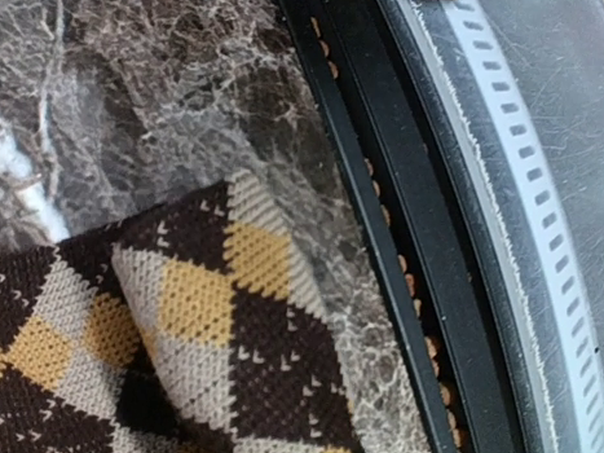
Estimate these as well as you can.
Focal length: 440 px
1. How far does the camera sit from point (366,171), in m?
0.132 metres
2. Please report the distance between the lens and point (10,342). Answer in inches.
2.7 inches
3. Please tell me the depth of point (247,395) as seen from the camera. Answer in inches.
2.5 inches
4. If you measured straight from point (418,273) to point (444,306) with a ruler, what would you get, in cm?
1.4 centimetres
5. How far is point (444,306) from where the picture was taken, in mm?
138 millimetres
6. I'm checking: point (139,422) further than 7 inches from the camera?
No
